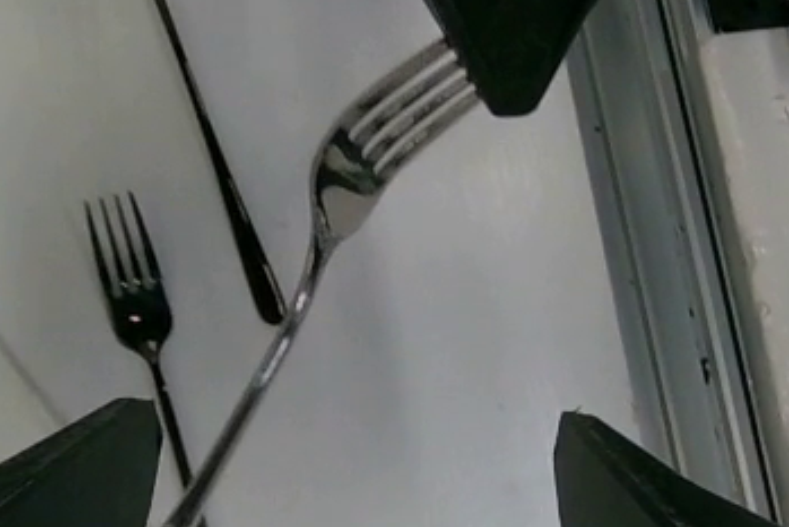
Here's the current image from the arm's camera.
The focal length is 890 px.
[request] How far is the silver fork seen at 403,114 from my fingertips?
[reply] Right now, the silver fork seen at 403,114 is 88 millimetres from the gripper tips.
